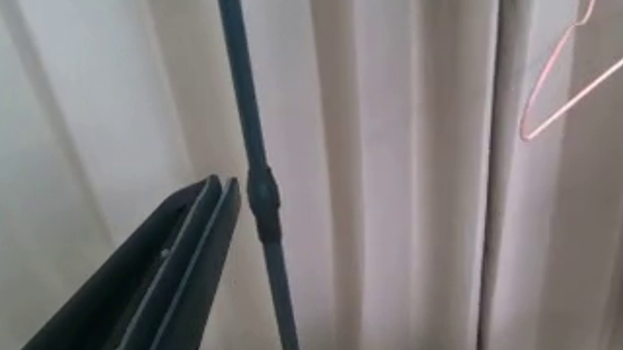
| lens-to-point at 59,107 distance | 95.7 centimeters |
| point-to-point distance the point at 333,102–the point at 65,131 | 38.8 centimeters |
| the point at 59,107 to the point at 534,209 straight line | 73.0 centimeters |
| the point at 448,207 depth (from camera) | 101.9 centimeters |
